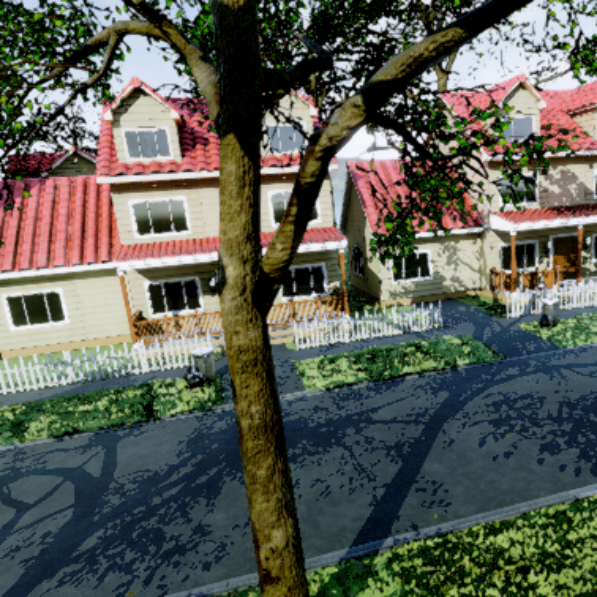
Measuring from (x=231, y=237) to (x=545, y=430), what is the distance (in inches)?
344

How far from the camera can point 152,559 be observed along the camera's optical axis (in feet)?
25.9

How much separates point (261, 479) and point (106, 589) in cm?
428

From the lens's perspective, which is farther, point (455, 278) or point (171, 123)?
point (455, 278)

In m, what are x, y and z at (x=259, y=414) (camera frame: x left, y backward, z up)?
(0.32, -4.64, -1.07)

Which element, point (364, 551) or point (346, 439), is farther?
point (346, 439)

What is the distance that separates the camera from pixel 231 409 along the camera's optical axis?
537 inches

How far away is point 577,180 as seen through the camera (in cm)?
2215

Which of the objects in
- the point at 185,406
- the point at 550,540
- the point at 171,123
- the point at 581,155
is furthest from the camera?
the point at 581,155

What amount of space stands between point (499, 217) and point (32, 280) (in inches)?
734

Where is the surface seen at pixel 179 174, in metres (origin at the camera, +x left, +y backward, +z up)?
(4.10, -19.45, 4.39)

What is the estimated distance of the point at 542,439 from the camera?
9.60 m

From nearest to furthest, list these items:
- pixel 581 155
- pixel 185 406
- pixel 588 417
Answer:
pixel 588 417 → pixel 185 406 → pixel 581 155

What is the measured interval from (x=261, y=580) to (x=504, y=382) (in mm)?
9732

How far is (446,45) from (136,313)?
18309 mm

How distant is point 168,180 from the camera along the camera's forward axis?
19.9 metres

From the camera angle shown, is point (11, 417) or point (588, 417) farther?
point (11, 417)

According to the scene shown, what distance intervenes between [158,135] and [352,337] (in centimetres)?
1010

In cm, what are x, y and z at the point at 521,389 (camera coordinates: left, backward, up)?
(-583, -1228, -237)

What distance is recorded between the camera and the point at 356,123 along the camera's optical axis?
3995 millimetres

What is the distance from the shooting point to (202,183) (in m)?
20.1

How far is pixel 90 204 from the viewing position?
2211 centimetres

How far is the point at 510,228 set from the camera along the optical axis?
66.4ft
